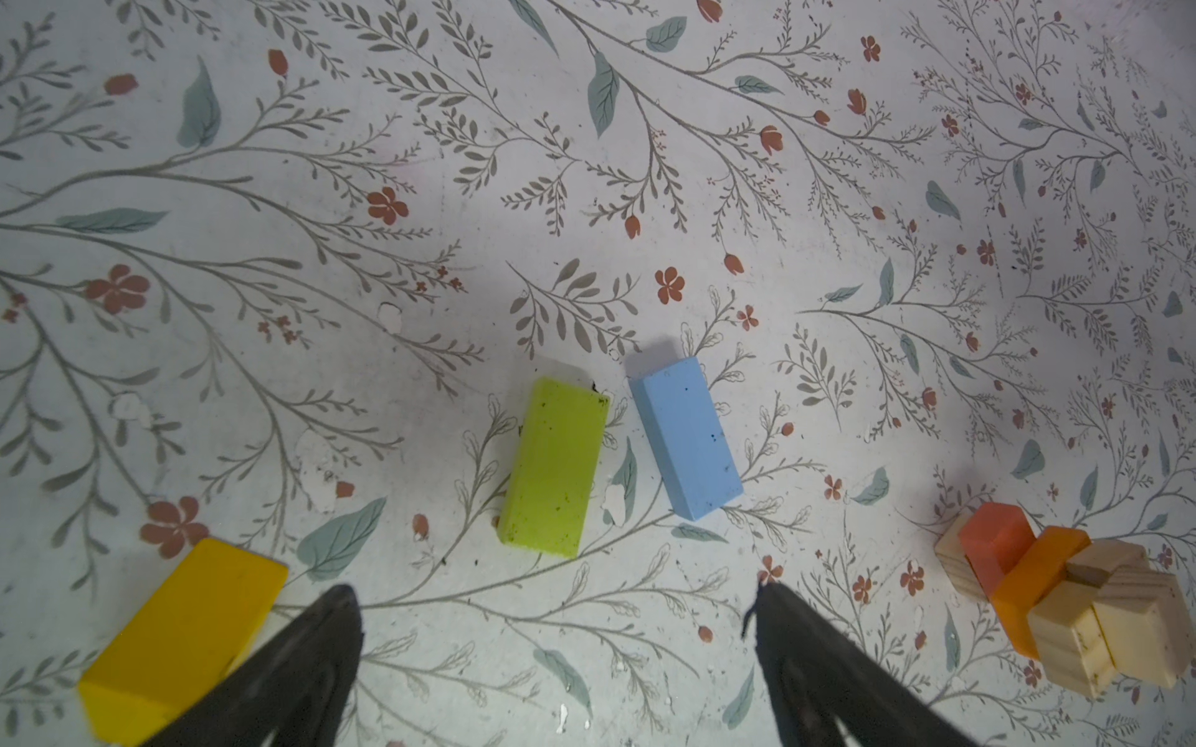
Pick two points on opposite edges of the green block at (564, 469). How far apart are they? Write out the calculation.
True size ≈ 3.1 cm
Edge pixels: (516, 458), (593, 476)
Size in the image = √((593 - 516)² + (476 - 458)²) = 79 px
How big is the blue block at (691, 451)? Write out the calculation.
True size ≈ 6.0 cm
Edge pixels: (662, 369), (712, 510)
Size in the image = √((712 - 662)² + (510 - 369)²) = 150 px
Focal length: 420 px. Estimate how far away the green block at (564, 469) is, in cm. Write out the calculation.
Distance from the camera = focal length × true size / size in the image = 420 × 3.1 / 79 = 16.5 cm
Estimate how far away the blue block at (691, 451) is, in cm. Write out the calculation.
Distance from the camera = focal length × true size / size in the image = 420 × 6.0 / 150 = 16.8 cm
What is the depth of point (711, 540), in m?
0.194
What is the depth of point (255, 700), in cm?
6.4
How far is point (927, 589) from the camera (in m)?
0.227
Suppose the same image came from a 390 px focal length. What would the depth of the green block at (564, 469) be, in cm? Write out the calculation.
Distance from the camera = focal length × true size / size in the image = 390 × 3.1 / 79 = 15.3 cm
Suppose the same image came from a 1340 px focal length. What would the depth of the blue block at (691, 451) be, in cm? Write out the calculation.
Distance from the camera = focal length × true size / size in the image = 1340 × 6.0 / 150 = 53.6 cm
